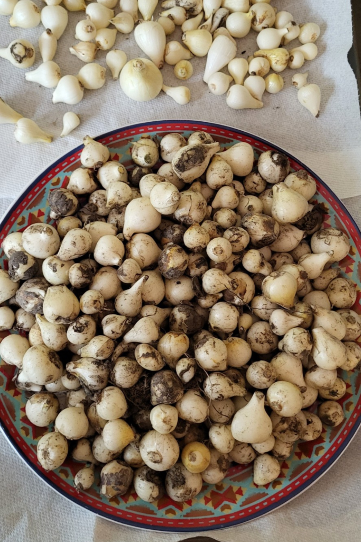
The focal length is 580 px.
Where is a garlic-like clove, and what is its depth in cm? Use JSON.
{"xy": [252, 422], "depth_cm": 35.9}
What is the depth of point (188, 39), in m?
0.454
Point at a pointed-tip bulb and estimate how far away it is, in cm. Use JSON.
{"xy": [30, 132], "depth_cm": 43.7}
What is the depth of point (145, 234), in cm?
39.7
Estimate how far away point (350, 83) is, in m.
0.468
